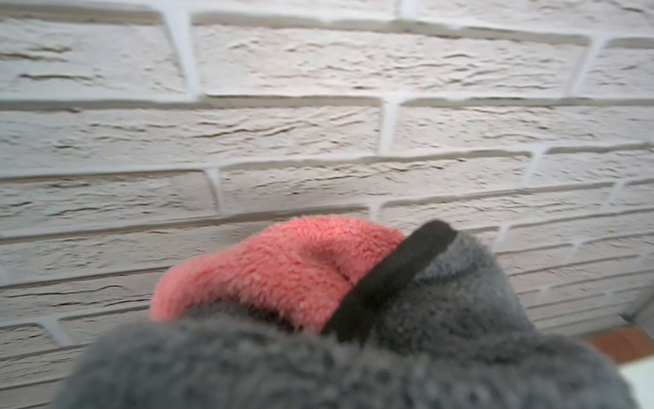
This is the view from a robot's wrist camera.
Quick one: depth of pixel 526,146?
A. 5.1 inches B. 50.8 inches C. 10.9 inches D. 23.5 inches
C

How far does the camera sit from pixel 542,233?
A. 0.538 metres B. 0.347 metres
B

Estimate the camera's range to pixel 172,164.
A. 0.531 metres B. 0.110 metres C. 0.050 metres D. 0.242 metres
D

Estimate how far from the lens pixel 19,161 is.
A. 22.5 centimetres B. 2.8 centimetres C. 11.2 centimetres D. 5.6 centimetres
A

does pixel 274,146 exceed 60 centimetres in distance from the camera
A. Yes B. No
B

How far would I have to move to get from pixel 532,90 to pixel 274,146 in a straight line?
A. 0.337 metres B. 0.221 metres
B

